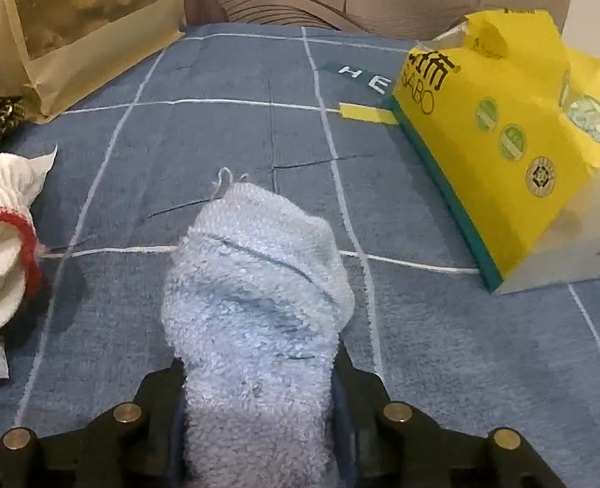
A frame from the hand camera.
The spot at [236, 188] and the spot at [150, 480] differ in depth, and the closer of them is the spot at [150, 480].
The spot at [253, 25] has a depth from the camera of thirty-two centimetres.
distance from the spot at [498, 426] to the spot at [483, 406] is roughly one centimetre
From the camera's viewpoint, the farther of the spot at [182, 390] and the spot at [483, 406] is the spot at [483, 406].
